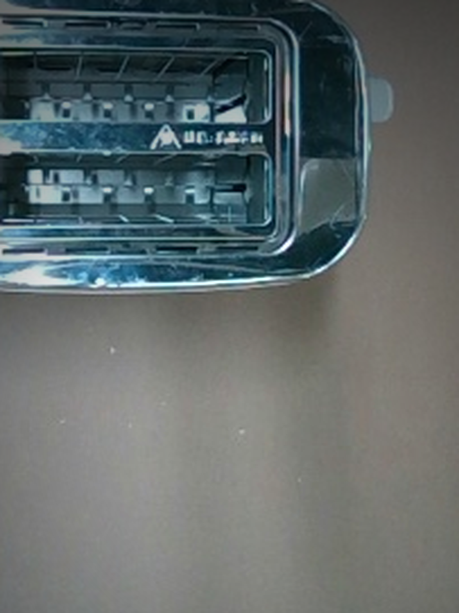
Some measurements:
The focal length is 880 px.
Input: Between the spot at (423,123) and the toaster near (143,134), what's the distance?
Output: About 29.1 cm
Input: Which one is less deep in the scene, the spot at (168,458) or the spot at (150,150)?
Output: The spot at (150,150)
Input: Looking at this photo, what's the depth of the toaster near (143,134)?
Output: About 42.7 cm
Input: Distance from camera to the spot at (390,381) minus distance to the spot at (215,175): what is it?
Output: About 18.6 cm
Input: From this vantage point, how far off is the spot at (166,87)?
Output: About 48.6 cm
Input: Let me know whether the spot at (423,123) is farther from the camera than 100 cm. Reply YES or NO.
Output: NO
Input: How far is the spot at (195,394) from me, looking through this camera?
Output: About 63.6 cm
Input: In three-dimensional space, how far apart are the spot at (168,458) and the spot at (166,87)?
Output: About 27.6 cm
